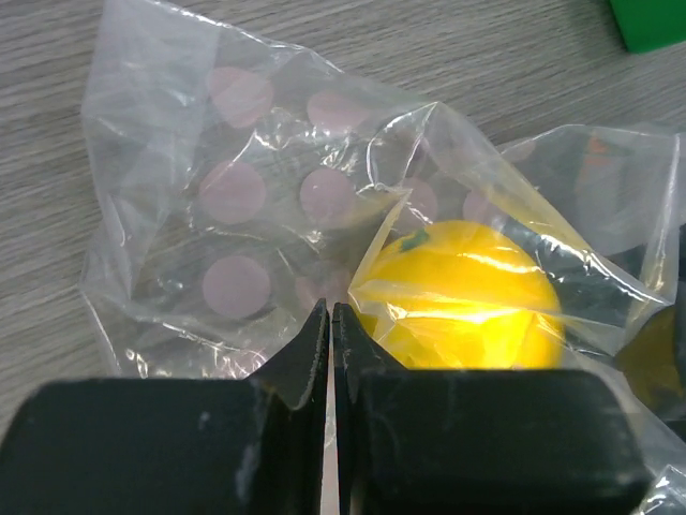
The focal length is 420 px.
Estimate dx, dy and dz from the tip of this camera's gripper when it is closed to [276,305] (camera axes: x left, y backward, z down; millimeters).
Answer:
(26, -30, 1)

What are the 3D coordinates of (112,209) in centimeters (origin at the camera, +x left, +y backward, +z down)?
(8.8, -15.8, -1.9)

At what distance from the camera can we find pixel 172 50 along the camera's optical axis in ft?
0.522

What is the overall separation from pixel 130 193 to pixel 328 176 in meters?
0.079

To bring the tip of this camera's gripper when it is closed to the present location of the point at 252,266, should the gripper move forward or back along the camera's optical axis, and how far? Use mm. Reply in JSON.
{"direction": "forward", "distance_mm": 26}

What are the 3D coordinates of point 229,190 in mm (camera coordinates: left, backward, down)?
(46, -169, -28)

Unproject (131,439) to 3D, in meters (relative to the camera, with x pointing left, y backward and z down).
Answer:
(0.015, -0.030, 0.013)

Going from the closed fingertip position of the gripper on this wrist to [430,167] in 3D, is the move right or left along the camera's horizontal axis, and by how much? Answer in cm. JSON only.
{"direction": "right", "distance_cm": 4.4}

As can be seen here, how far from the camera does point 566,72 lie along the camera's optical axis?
0.725ft

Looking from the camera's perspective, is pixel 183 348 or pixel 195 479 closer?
pixel 195 479

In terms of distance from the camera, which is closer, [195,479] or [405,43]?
[195,479]

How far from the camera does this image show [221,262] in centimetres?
17.2

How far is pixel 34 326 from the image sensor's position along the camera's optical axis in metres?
0.153

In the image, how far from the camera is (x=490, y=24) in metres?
0.203

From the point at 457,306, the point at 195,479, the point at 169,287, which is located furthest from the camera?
the point at 169,287

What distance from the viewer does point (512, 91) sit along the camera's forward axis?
0.211m

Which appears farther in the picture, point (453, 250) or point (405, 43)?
point (405, 43)

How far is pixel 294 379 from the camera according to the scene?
82 millimetres

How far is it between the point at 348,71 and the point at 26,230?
0.460ft

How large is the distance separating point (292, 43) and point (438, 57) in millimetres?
70

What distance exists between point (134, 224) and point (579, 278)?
20.4 centimetres

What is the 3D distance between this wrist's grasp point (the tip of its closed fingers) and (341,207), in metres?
0.054

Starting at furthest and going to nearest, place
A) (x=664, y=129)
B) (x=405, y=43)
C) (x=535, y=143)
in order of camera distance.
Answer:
(x=664, y=129) → (x=535, y=143) → (x=405, y=43)

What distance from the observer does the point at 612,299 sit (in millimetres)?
207

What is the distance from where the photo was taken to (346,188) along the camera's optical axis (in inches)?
7.27

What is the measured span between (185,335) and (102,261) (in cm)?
4.2

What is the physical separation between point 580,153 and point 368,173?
134 millimetres
